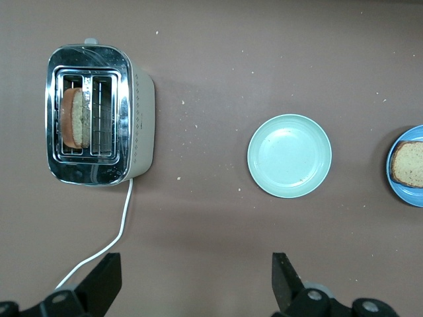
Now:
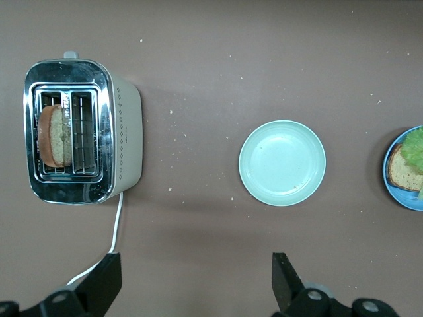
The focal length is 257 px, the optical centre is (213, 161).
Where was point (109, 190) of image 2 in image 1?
[124, 173]
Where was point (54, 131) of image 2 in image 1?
[75, 112]
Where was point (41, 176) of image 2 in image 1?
[59, 156]
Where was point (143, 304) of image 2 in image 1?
[148, 290]
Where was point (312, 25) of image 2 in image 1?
[322, 24]
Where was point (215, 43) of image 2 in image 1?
[228, 38]
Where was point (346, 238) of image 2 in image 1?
[349, 231]
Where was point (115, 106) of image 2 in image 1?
[134, 92]
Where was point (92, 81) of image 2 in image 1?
[113, 66]
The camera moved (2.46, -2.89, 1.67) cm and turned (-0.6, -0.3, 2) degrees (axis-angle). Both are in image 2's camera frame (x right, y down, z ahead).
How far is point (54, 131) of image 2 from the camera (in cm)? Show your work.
Match in image 1: (75, 112)
Lens distortion: small
With the camera's turn undone = (75, 112) rotated by (0.6, 0.3, -2) degrees = (75, 114)
Shift in x = 75 - 54 = 21 px
Pixels from centre = 75 - 213 = -138 px
Depth = (focal length × move right - pixels from centre × move ahead) / shift = (257 × 2.46 - (-138) × 1.67) / 21 = (632.22 - (-230.46)) / 21 = 862.68 / 21 = 41.1 cm
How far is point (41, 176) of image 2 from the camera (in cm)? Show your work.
Match in image 1: (59, 156)
Lens distortion: small
With the camera's turn undone = (59, 156) rotated by (0.6, 0.3, -2) degrees = (61, 159)
Shift in x = 61 - 41 = 20 px
Pixels from centre = 61 - 213 = -152 px
Depth = (focal length × move right - pixels from centre × move ahead) / shift = (257 × 2.46 - (-152) × 1.67) / 20 = (632.22 - (-253.84)) / 20 = 886.06 / 20 = 44.3 cm
